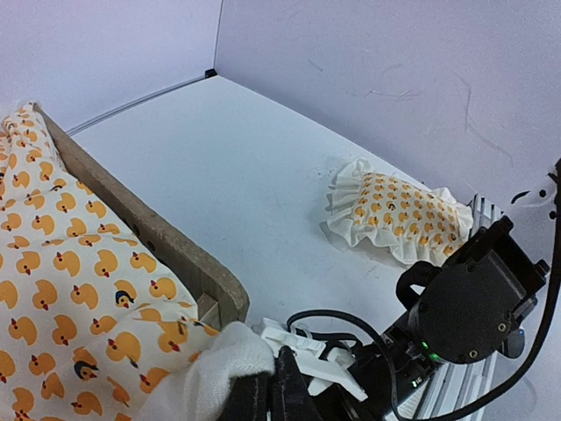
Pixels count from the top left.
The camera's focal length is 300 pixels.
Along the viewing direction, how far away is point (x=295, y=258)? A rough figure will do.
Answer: ~15 in
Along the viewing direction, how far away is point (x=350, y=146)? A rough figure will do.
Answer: ~23 in
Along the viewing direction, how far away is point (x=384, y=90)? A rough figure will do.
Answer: ~22 in
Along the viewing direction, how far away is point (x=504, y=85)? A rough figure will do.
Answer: ~16 in
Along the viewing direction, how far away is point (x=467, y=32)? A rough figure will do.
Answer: ~15 in
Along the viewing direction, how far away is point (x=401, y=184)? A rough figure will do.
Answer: ~18 in
